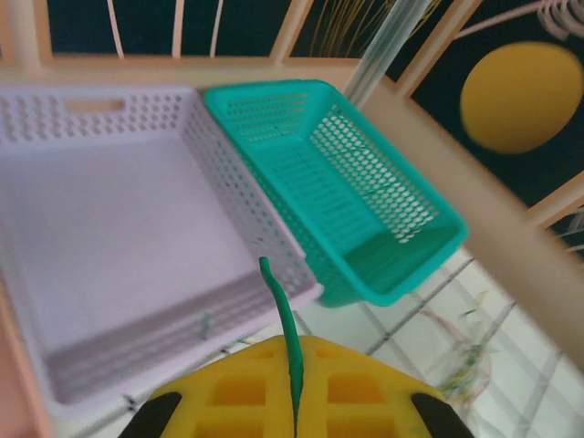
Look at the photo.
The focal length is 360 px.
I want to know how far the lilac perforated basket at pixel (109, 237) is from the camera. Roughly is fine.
40 cm from the camera.

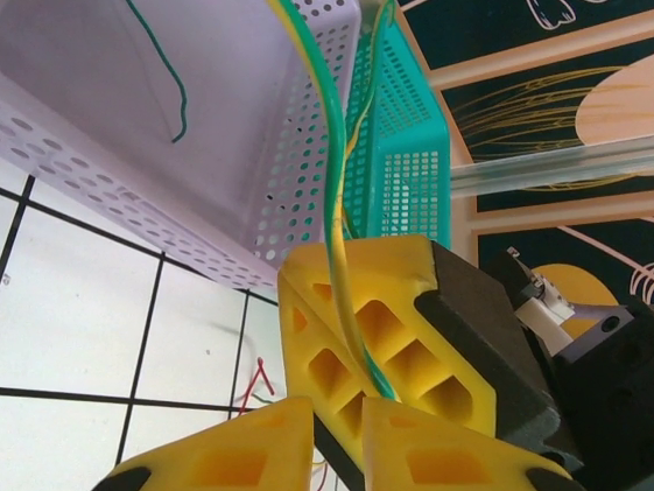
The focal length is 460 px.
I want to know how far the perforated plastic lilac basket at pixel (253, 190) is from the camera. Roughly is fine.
43 cm from the camera.

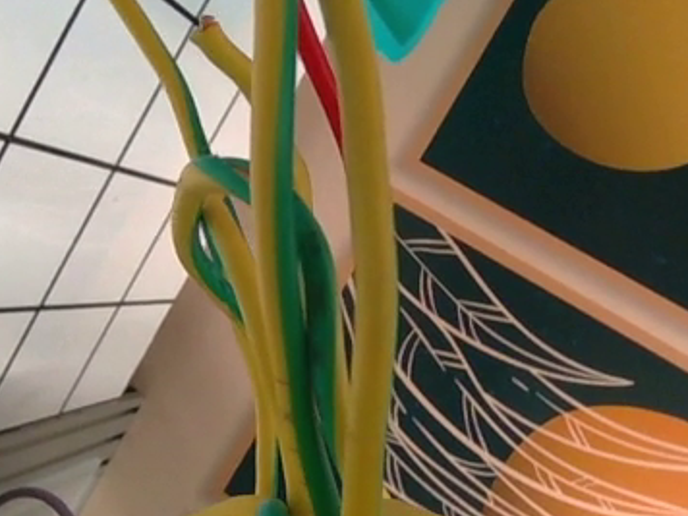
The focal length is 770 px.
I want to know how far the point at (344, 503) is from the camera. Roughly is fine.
7 cm from the camera.

